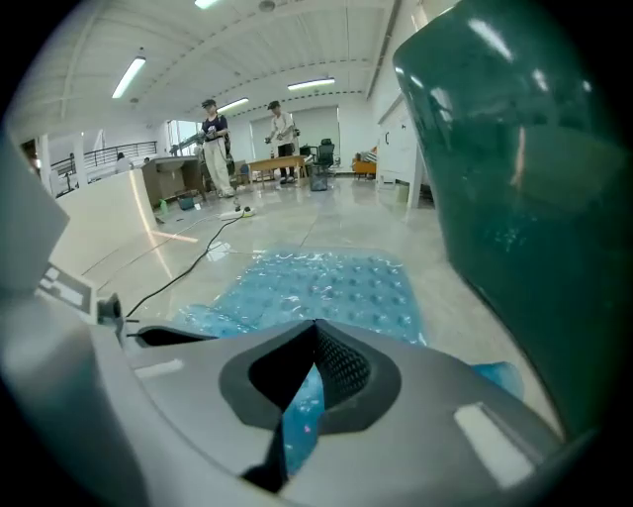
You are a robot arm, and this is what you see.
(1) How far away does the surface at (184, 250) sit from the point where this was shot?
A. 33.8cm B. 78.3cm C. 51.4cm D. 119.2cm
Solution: C.
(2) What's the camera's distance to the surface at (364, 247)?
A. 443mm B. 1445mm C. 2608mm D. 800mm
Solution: A.
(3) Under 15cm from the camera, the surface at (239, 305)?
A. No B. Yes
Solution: A.
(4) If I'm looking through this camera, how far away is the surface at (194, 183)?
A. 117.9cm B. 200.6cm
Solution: B.
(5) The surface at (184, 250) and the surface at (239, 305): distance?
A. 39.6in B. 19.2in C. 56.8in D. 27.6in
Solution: B.
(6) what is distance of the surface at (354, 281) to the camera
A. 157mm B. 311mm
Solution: B.
